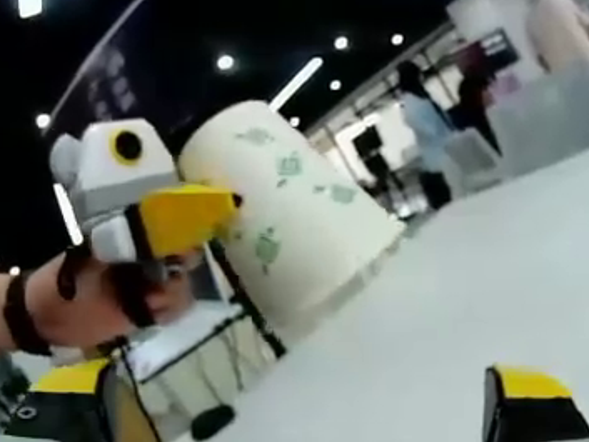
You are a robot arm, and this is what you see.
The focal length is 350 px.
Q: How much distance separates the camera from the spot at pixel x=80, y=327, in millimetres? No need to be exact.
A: 228 millimetres
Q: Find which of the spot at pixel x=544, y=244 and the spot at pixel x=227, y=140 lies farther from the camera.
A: The spot at pixel x=544, y=244
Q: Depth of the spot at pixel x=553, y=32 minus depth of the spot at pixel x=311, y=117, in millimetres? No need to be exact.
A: -4013 millimetres
